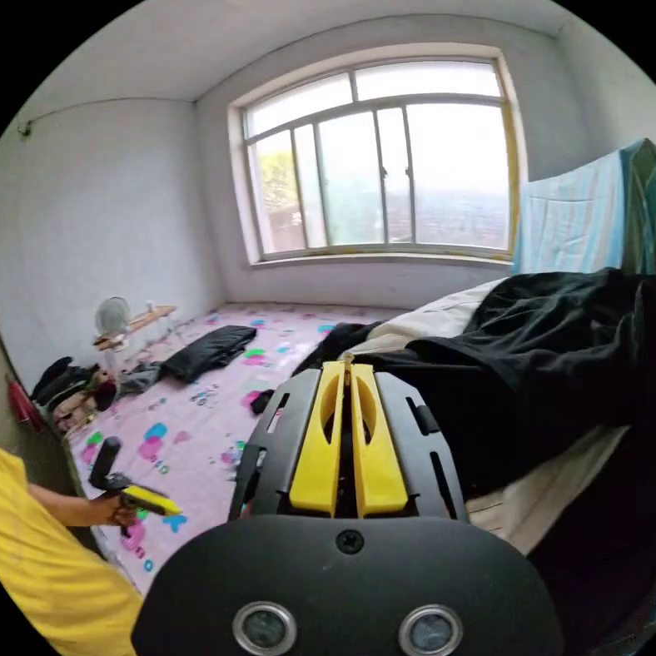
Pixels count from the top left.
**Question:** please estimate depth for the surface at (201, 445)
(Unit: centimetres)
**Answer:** 80.9 cm

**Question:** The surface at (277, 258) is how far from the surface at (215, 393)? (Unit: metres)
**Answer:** 1.652 m

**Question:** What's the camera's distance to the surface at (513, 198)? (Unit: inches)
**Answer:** 53.5 in

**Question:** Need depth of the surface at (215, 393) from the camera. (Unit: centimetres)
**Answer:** 113.3 cm

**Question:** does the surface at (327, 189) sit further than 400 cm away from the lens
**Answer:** nope

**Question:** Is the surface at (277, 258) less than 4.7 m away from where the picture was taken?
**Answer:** yep

